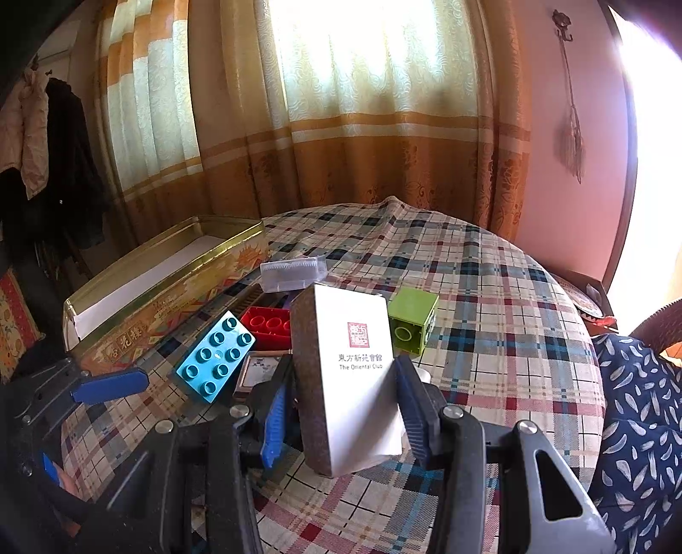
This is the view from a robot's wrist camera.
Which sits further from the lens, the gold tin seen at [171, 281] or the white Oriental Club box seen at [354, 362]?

It's the gold tin.

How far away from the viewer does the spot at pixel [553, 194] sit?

Around 55.4 cm.

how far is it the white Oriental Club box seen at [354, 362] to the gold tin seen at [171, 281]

Straight line: 20.9 cm.

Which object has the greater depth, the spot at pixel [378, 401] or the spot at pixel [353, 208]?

The spot at pixel [353, 208] is the farther one.

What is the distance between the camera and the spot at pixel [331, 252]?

33.5 cm.

